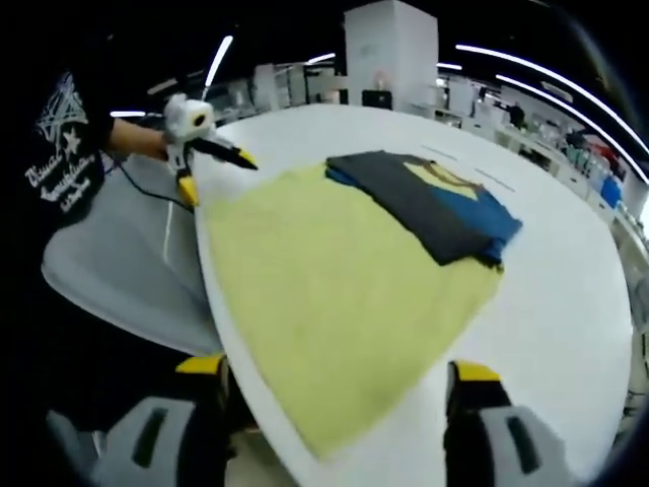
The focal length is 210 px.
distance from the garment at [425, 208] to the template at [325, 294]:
0.185 m
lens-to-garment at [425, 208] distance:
0.265 m
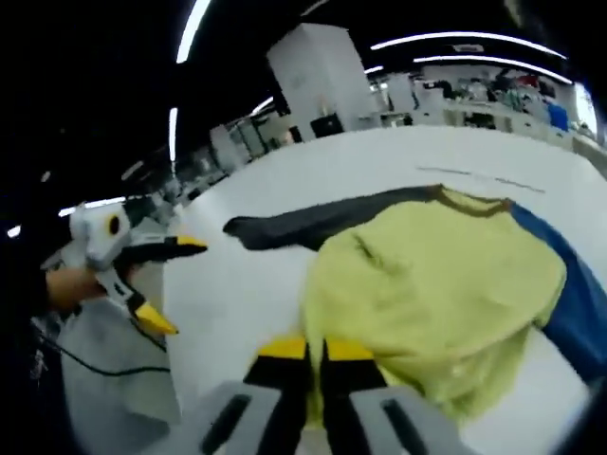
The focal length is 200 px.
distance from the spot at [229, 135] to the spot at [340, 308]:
6.120 m
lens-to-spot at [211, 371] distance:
0.167 m
